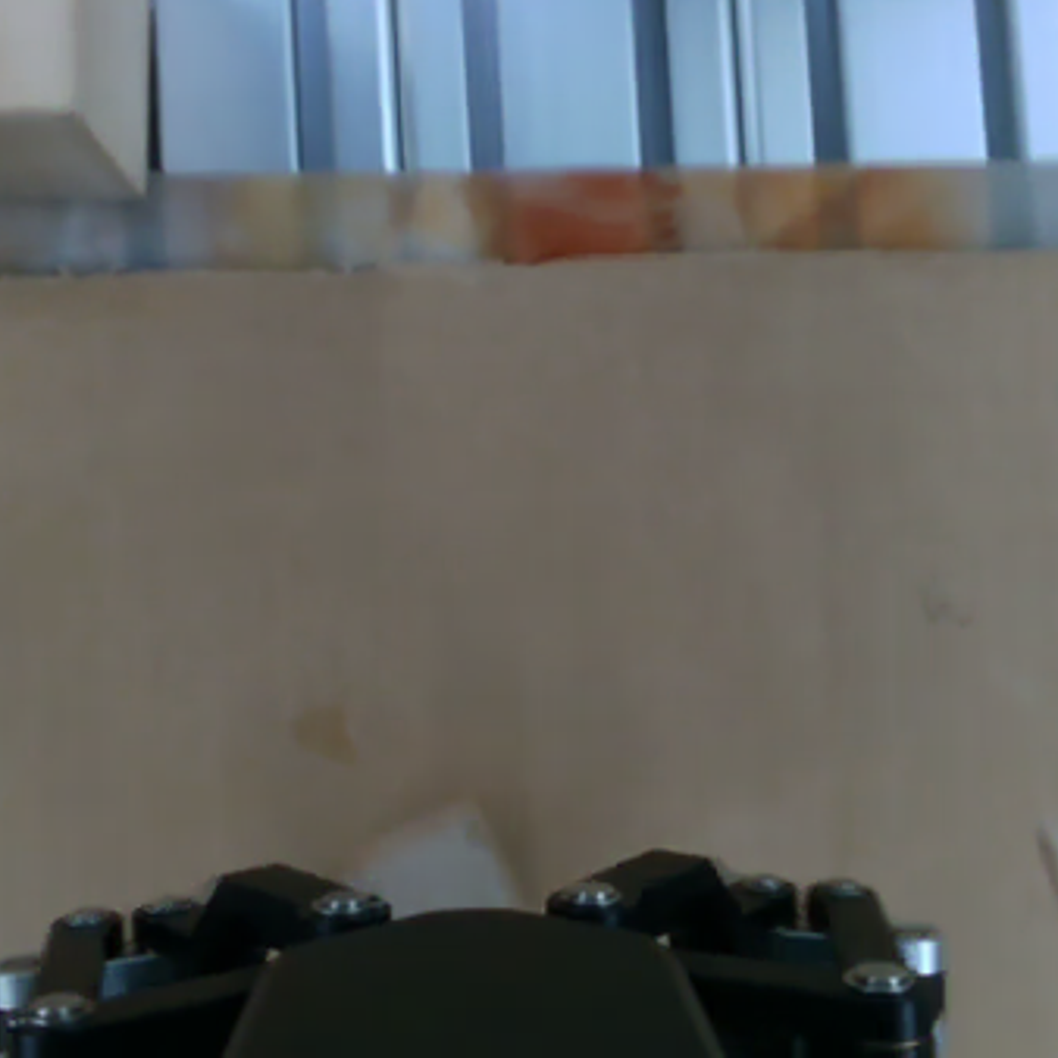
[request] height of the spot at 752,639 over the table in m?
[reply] 0.00
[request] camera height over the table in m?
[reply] 0.31
